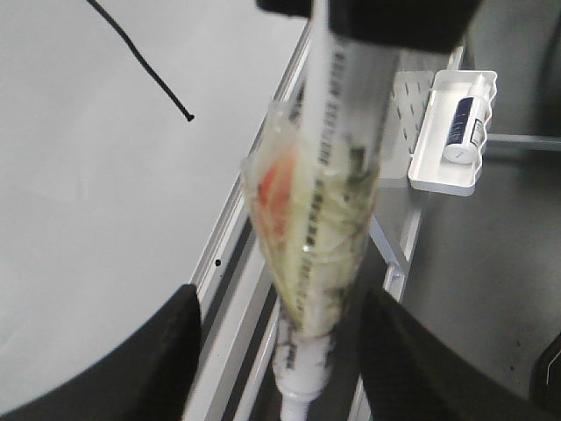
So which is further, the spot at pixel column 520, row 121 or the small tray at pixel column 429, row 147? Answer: the spot at pixel column 520, row 121
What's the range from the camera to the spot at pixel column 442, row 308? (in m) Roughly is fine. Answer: approx. 0.95 m
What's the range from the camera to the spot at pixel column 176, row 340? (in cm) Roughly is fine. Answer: approx. 9 cm
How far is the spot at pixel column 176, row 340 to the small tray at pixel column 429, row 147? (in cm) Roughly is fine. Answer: approx. 59 cm
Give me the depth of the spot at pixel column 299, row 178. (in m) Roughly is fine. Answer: approx. 0.08 m
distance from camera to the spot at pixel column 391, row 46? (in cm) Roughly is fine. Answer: approx. 6 cm
